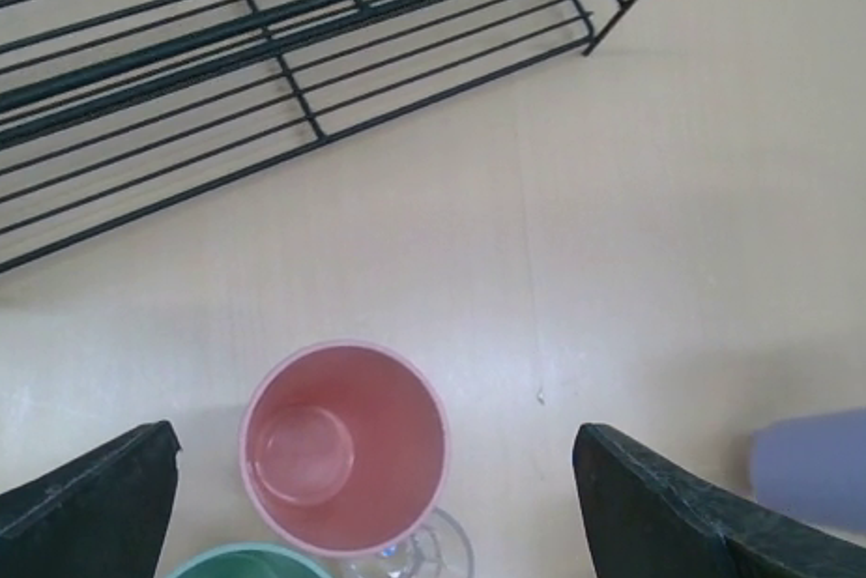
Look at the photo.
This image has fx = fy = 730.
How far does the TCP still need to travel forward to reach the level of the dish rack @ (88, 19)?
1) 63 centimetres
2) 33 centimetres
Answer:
2)
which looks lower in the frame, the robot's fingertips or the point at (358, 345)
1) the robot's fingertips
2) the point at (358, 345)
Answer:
1)
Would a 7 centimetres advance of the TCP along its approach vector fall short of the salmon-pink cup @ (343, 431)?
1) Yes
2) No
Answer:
1)
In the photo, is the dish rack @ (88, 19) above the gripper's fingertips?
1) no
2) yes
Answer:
2)
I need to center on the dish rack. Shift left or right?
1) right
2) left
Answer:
2)
